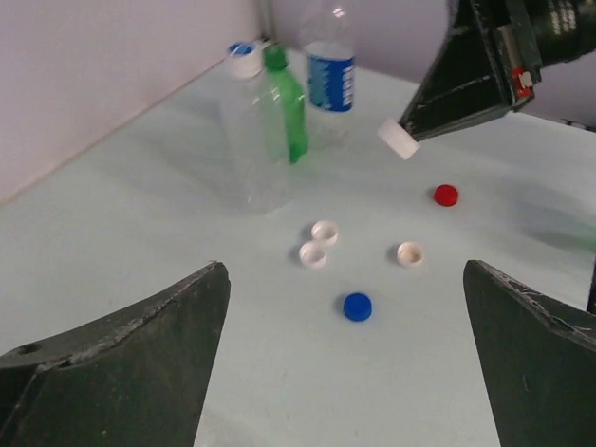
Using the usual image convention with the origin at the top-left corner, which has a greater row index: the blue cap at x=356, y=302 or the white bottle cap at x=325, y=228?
The blue cap
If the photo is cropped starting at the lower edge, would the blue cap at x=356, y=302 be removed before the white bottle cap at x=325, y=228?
Yes
